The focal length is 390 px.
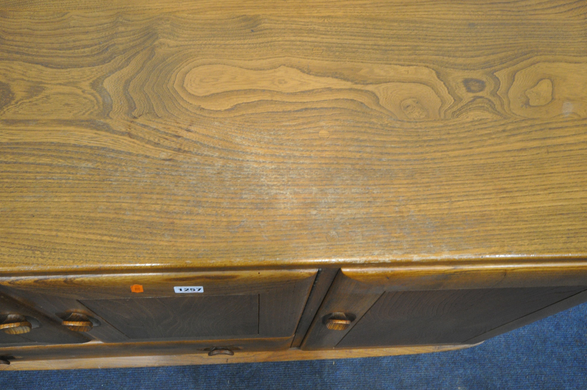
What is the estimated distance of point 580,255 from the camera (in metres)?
0.39

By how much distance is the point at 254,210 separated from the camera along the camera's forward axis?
1.32 feet

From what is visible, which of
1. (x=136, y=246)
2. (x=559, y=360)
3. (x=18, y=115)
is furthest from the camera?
(x=559, y=360)

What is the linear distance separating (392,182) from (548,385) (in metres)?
0.85

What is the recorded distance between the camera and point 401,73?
50cm

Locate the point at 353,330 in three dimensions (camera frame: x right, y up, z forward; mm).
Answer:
(104, -233, 665)

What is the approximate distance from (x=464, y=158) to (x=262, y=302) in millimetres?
296

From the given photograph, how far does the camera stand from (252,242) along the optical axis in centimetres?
39

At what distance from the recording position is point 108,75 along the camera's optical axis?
48 cm

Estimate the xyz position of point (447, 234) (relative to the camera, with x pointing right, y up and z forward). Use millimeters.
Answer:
(157, -40, 393)

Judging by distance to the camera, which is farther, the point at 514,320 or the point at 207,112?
the point at 514,320

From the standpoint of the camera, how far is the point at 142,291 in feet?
1.37

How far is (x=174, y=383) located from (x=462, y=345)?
682 mm

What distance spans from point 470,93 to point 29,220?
0.52 m

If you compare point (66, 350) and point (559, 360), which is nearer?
point (66, 350)

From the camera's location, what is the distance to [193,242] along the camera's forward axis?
38cm

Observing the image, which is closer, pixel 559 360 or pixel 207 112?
pixel 207 112

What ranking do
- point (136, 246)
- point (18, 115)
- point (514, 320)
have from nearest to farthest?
point (136, 246), point (18, 115), point (514, 320)

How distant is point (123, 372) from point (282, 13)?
0.85 meters

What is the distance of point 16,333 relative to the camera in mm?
523

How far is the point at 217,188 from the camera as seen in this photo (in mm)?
414

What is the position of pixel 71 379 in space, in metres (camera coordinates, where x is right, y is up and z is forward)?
(-0.51, -0.42, 0.89)

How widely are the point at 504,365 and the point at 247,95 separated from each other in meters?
0.91
